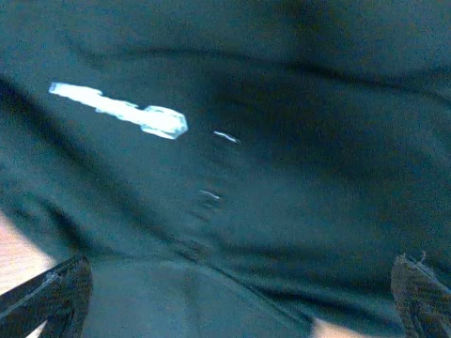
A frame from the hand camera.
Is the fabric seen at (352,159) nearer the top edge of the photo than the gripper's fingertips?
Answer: Yes.
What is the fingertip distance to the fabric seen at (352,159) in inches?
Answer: 7.0 inches.
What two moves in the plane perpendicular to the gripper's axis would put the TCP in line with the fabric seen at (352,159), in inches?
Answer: Right 3.5 inches; down 0.9 inches.
